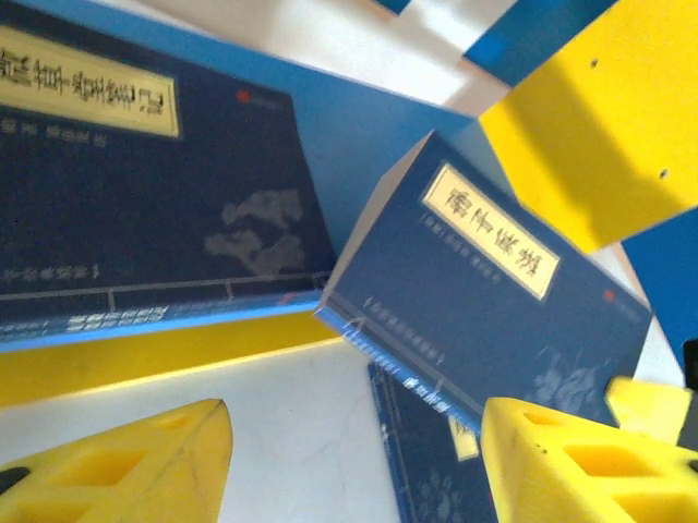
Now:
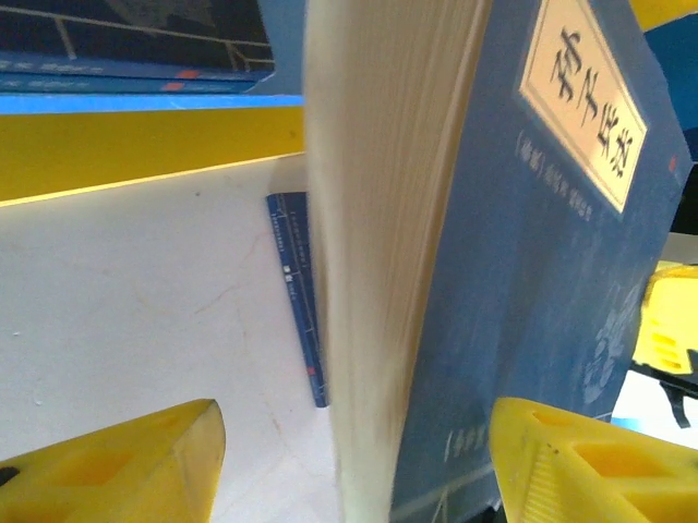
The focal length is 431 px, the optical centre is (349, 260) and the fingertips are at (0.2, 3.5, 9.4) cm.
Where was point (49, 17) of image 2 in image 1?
[223, 283]
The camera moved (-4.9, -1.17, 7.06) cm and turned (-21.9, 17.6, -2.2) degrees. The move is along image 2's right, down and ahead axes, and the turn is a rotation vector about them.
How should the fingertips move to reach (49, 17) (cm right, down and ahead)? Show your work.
In image 1: (223, 283)
Lens distortion: small
With the camera's turn undone = (223, 283) rotated by (21.9, -17.6, 2.2) degrees = (46, 92)
Parallax in y = 92 − 17 = 75 px
Pixels from centre = 92 − 260 = -168 px
Depth = (focal length × move down − pixels from centre × move ahead) ÷ parallax = (431 × (-1.17) − (-168) × 7.06) ÷ 75 = (-504.27 − (-1186.08)) ÷ 75 = 681.81 ÷ 75 = 9.1 cm
Right of the camera = (x − centre x) × depth ÷ focal length = (49 − 349) × 9.1 ÷ 431 = -6.3 cm
Down from the camera = (y − centre y) × depth ÷ focal length = (17 − 260) × 9.1 ÷ 431 = -5.1 cm
From the fingertips = (right, down, depth) − fingertips = (-6.3, -5.1, 9.1) − (0.2, 3.5, 9.4) = (-6.5, -8.6, -0.3) cm
Would closing now pinch that exact spot? no
